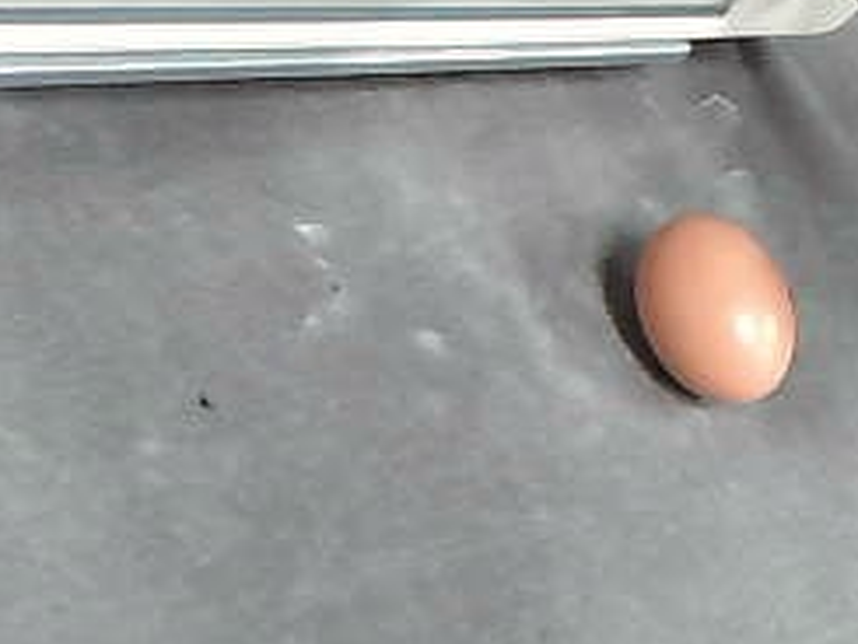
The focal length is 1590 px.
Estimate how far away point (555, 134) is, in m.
0.505
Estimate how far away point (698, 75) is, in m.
0.557
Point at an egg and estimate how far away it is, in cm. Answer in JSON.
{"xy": [719, 313], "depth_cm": 45.5}
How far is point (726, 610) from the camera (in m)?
0.440
